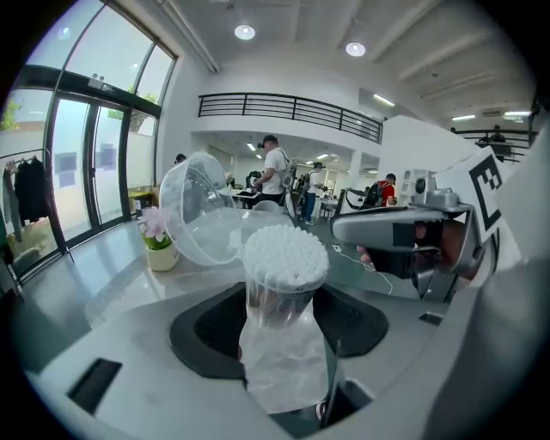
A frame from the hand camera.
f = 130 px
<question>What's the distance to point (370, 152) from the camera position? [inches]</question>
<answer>133.5in</answer>
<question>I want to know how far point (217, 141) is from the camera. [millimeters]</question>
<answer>4588mm</answer>
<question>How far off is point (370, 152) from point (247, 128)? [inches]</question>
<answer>153.4in</answer>
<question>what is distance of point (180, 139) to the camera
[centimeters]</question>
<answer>283.6cm</answer>
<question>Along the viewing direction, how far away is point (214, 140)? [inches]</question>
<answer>173.4in</answer>
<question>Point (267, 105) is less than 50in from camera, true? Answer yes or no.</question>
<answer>no</answer>
